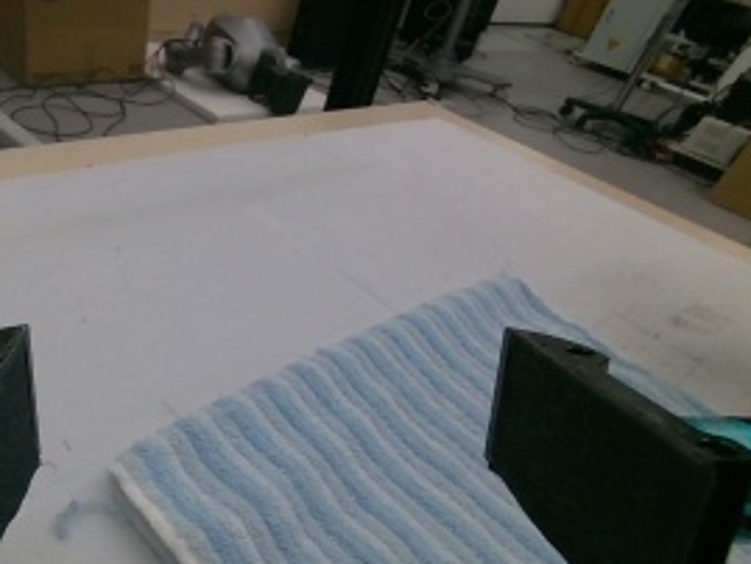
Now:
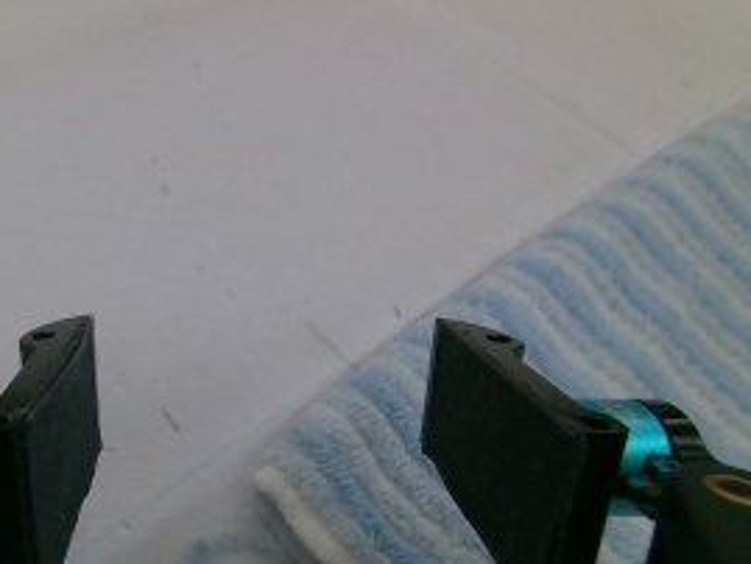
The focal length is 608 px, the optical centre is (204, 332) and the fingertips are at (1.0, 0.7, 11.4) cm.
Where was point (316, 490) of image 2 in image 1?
[144, 477]
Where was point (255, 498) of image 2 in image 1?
[107, 478]
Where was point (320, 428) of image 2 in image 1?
[151, 446]
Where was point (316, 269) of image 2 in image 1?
[171, 368]
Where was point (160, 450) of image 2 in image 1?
[57, 461]
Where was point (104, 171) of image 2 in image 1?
[47, 307]
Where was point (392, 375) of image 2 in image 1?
[198, 420]
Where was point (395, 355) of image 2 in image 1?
[204, 412]
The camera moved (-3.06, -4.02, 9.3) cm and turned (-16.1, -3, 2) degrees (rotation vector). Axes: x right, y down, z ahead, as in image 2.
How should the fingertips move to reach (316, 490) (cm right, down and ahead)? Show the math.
Same point in image 1: (144, 477)
Lens distortion: small
Without the rotation = (144, 477) rotated by (16.1, 3, -2) degrees = (179, 305)
Disparity in y = 305 - 490 = -185 px
Pixels from centre = 305 - 332 = -27 px
Depth = (focal length * move down - pixels from centre * move ahead) / disparity = (608 * (-4.02) - (-27) * 9.3) / (-185) = (-2444.16 - (-251.1)) / (-185) = -2193.06 / (-185) = 11.9 cm
Right of the camera = (x - centre x) * depth / focal length = (316 - 204) * 11.9 / 608 = 2.2 cm
Down from the camera = (y - centre y) * depth / focal length = (490 - 332) * 11.9 / 608 = 3.1 cm
Offset = (right, down, depth) - fingertips = (2.2, 3.1, 11.9) - (1.0, 0.7, 11.4) = (1.2, 2.4, 0.5) cm
Between the fingers? no
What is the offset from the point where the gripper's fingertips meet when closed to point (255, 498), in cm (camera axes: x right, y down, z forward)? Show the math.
Same point in image 1: (107, 478)
Lens distortion: small
Without the rotation = (107, 478) rotated by (16.1, 3, -2) degrees = (144, 307)
Disparity in y = 307 - 498 = -191 px
Pixels from centre = 307 - 332 = -25 px
Depth = (focal length * move down - pixels from centre * move ahead) / disparity = (608 * (-4.02) - (-25) * 9.3) / (-191) = (-2444.16 - (-232.5)) / (-191) = -2211.66 / (-191) = 11.6 cm
Right of the camera = (x - centre x) * depth / focal length = (255 - 204) * 11.6 / 608 = 1.0 cm
Down from the camera = (y - centre y) * depth / focal length = (498 - 332) * 11.6 / 608 = 3.2 cm
Offset = (right, down, depth) - fingertips = (1.0, 3.2, 11.6) - (1.0, 0.7, 11.4) = (0.0, 2.5, 0.2) cm
Between the fingers? no
